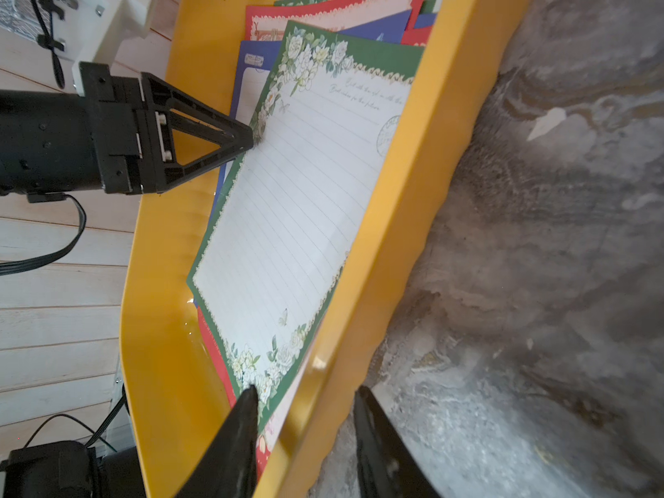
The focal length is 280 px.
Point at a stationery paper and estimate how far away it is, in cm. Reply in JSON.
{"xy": [280, 235], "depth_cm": 19.8}
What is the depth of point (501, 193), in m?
0.12
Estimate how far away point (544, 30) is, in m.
0.11
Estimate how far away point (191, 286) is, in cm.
29.4
